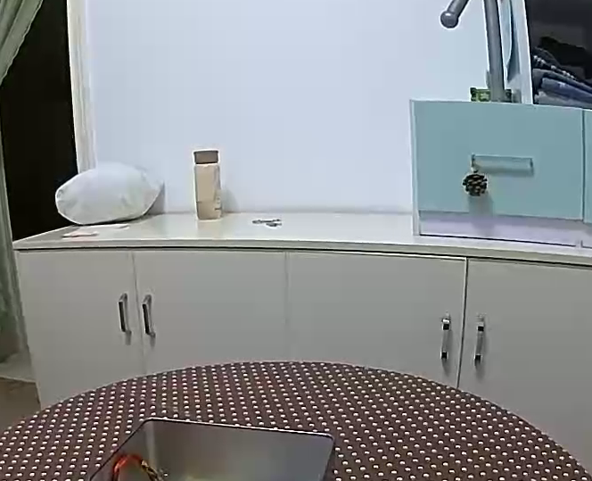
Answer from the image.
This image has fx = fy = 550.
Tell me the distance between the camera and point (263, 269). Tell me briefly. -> 1.17 m, roughly.
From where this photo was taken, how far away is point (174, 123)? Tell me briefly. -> About 1.68 m from the camera.
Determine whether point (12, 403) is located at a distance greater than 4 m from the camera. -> No.
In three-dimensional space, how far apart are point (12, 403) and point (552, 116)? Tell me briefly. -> Close to 2.16 m.
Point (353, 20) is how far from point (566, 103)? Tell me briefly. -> About 0.66 m.
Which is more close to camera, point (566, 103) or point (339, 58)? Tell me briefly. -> Closer: point (566, 103)
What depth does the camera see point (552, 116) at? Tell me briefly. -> 1.04 m, roughly.
